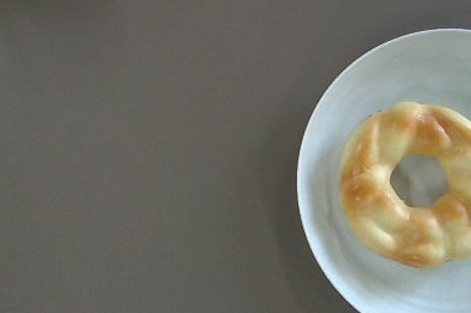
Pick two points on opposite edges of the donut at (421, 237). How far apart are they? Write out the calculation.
Actual size ≈ 10.1 cm
Edge pixels: (398, 261), (439, 105)
Size in the image = √((439 - 398)² + (261 - 105)²) = 161 px
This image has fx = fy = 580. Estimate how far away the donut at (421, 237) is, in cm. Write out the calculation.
Distance from the camera = focal length × actual size / size in the image = 580 × 10.1 / 161 = 36.4 cm
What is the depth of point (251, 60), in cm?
40.8
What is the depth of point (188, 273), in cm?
38.5
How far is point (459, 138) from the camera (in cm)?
36.2
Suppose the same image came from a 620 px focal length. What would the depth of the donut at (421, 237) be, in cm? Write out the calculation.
Distance from the camera = focal length × actual size / size in the image = 620 × 10.1 / 161 = 38.9 cm
